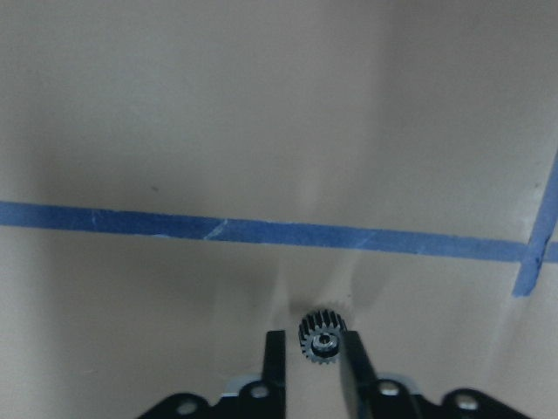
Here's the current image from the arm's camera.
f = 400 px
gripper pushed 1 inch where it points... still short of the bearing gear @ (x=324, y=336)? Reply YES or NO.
NO

